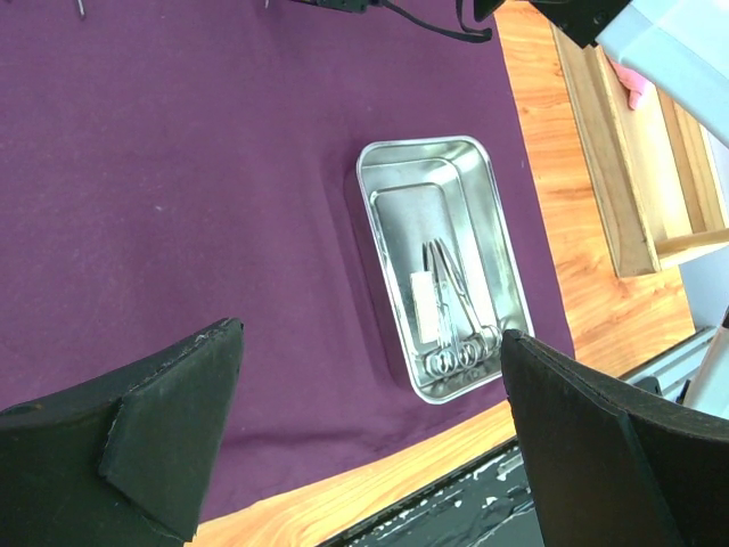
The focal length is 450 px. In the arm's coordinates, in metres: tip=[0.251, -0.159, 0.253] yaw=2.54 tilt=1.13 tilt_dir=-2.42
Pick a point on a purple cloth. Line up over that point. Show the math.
Purple cloth: at (183, 139)
Spot straight below the gripper: (233, 350)
Offset right in the image ~ -0.055 m
Offset up in the image ~ 0.165 m
Image right, in the arm's axes = (cos(yaw), sin(yaw)) = (cos(2.54), sin(2.54)) = (-0.824, 0.566)
Image up, in the arm's axes = (-sin(yaw), cos(yaw)) = (-0.566, -0.824)
Move = offset right * image right + offset up * image up = -0.055 * (-0.824, 0.566) + 0.165 * (-0.566, -0.824) = (-0.048, -0.167) m
Target = tip + move = (0.251, -0.159) + (-0.048, -0.167) = (0.203, -0.326) m
Distance to move = sqrt((-0.048)**2 + (-0.167)**2) = 0.174 m
Lined up before the move (within 0.02 m)? 0.174 >= 0.02, so no
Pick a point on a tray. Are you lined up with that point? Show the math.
Tray: at (428, 190)
Spot straight below the gripper: (233, 350)
Offset right in the image ~ 0.186 m
Offset up in the image ~ 0.174 m
Image right, in the arm's axes = (cos(yaw), sin(yaw)) = (cos(2.54), sin(2.54)) = (-0.824, 0.566)
Image up, in the arm's axes = (-sin(yaw), cos(yaw)) = (-0.566, -0.824)
Move = offset right * image right + offset up * image up = 0.186 * (-0.824, 0.566) + 0.174 * (-0.566, -0.824) = (-0.252, -0.038) m
Target = tip + move = (0.251, -0.159) + (-0.252, -0.038) = (-0.001, -0.197) m
Distance to move = sqrt((-0.252)**2 + (-0.038)**2) = 0.255 m
Lined up (within 0.02 m)? 0.255 >= 0.02, so no
